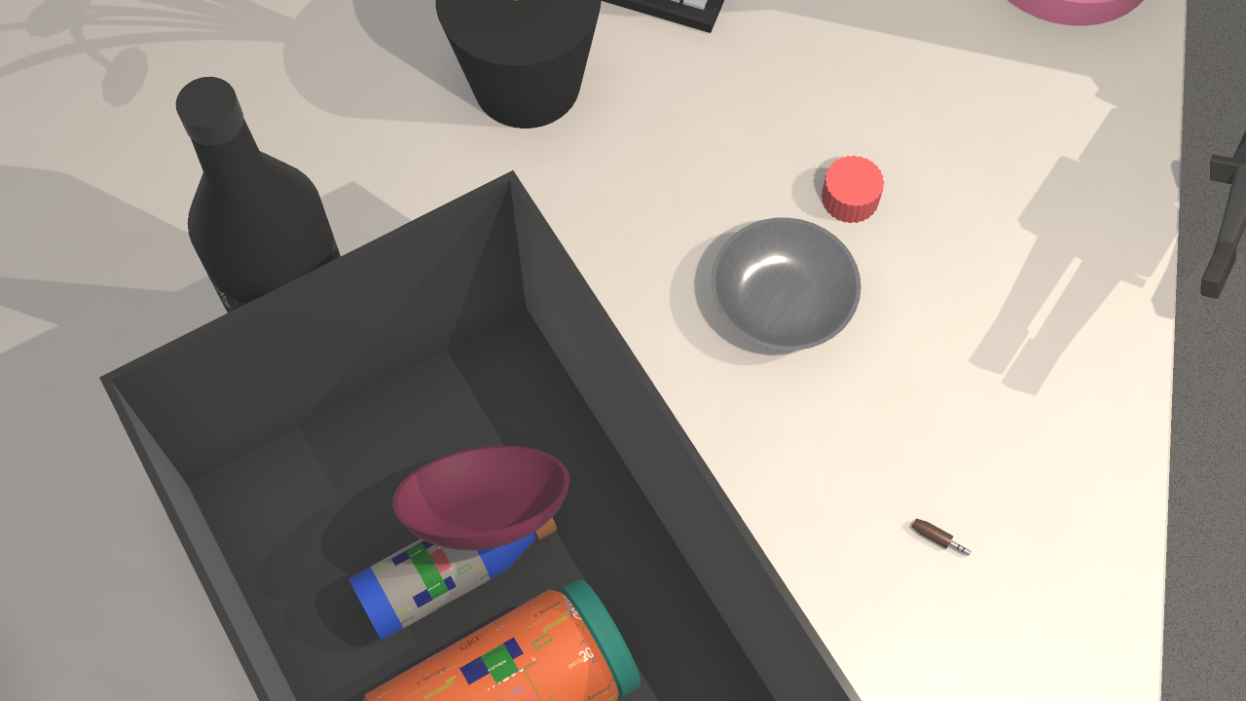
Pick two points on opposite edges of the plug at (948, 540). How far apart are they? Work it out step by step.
Physical size: about 3.9 cm
Edge pixels: (914, 522), (970, 553)
Size in pixels = sqrt((970 - 914)^2 + (553 - 522)^2) = 64 px
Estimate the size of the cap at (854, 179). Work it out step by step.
Physical size: about 4.6 cm
Edge pixels: (844, 221), (860, 157)
Size in pixels = sqrt((860 - 844)^2 + (221 - 157)^2) = 66 px
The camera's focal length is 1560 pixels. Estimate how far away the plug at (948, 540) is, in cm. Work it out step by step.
Distance from the camera = focal length * physical size / size in pixels = 1560 * 3.9 / 64 = 95.1 cm
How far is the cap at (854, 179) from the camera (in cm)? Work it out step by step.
Distance from the camera = focal length * physical size / size in pixels = 1560 * 4.6 / 66 = 108.7 cm
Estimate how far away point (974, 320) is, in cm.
106.4
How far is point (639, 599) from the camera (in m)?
0.979
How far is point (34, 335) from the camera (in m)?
1.059
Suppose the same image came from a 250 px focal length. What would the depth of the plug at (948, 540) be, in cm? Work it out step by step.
Distance from the camera = focal length * physical size / size in pixels = 250 * 3.9 / 64 = 15.2 cm
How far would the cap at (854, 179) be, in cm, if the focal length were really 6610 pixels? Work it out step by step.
Distance from the camera = focal length * physical size / size in pixels = 6610 * 4.6 / 66 = 460.7 cm
